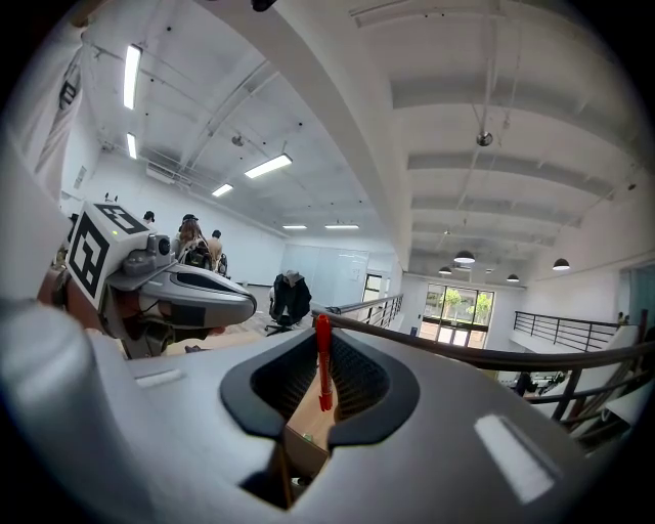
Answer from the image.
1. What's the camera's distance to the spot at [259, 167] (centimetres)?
The spot at [259, 167] sits about 229.4cm away.
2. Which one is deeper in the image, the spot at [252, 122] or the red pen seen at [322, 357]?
The spot at [252, 122] is deeper.
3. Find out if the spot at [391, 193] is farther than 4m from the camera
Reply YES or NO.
NO
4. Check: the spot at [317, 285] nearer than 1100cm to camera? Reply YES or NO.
YES
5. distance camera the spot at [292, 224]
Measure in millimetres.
That's 5937mm.
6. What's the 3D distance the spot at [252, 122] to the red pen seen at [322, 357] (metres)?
That's roughly 3.420m.
